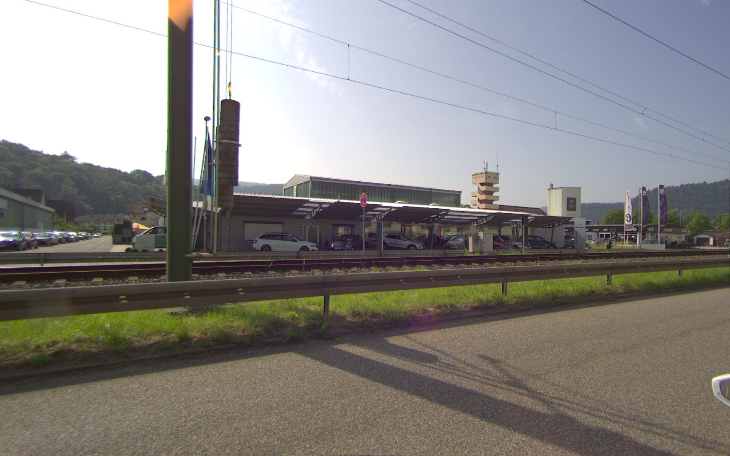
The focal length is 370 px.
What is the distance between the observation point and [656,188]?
53180mm

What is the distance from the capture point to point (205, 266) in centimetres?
933

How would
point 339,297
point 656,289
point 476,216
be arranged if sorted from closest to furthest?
point 339,297, point 656,289, point 476,216

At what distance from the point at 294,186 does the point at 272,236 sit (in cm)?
2354

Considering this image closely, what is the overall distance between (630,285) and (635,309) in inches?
100

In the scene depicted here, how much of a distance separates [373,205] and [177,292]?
26.1 meters

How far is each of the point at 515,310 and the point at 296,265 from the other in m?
6.01

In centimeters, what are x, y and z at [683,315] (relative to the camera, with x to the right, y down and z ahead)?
(583, 150, 690)

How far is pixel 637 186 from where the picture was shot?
180 feet

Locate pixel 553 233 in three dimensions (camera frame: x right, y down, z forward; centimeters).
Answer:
(2393, 33, 4831)

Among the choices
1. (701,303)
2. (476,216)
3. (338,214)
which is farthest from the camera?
(476,216)

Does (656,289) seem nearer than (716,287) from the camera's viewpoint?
Yes

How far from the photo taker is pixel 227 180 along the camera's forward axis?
273 inches

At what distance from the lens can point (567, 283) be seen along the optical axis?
29.9 ft

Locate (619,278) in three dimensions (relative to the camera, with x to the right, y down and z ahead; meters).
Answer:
(6.70, 1.22, 9.95)

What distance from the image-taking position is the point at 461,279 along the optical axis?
703 cm

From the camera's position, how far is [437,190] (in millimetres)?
55023

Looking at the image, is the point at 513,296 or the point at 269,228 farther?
the point at 269,228

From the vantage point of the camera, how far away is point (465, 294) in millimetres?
7523

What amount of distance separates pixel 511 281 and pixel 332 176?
38557mm

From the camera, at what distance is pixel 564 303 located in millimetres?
7626

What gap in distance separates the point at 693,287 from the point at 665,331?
6469mm

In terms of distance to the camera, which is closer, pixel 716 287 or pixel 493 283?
pixel 493 283
